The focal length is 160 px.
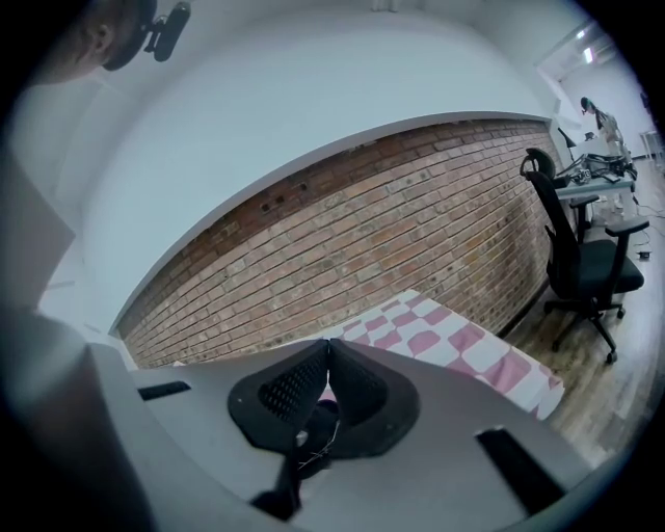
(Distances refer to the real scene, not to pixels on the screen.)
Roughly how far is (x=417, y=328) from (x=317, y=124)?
0.782 m

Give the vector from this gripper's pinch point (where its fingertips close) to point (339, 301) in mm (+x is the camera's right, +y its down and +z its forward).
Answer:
(31, 114, 574)

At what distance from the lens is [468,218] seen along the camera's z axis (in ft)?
2.092

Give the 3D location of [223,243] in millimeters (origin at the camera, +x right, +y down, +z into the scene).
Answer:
(-525, -97, 660)

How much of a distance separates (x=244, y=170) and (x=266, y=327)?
0.690 m

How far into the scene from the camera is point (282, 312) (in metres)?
0.688

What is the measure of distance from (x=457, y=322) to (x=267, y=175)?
76.6 cm

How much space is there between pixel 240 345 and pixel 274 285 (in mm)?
412

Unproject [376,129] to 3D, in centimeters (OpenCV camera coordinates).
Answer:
(16.6, -52.3, 49.0)

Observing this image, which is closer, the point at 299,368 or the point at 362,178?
the point at 299,368

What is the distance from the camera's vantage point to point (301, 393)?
0.074 m

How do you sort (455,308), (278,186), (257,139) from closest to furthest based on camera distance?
(257,139)
(278,186)
(455,308)

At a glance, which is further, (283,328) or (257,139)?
(283,328)

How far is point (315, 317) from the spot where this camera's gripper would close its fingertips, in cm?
61.7

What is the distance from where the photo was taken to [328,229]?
0.651 m

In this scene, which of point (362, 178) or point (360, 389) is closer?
point (360, 389)

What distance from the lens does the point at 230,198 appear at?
1.692 feet

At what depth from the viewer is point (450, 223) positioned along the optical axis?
642 millimetres

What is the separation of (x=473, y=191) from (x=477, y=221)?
0.532 ft

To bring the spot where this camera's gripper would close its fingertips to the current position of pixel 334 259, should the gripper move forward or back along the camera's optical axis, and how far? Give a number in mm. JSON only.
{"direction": "forward", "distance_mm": 556}

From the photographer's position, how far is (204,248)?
663 millimetres

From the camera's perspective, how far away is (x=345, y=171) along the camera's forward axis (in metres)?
0.626

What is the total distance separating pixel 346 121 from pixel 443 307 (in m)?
0.744

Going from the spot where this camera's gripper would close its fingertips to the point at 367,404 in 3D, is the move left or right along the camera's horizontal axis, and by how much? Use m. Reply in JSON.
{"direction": "right", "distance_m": 0.024}

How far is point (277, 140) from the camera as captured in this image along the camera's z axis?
0.482 m

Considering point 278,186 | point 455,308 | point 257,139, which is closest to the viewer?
point 257,139

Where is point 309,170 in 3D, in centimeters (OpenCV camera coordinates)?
(-10.8, -40.7, 62.6)
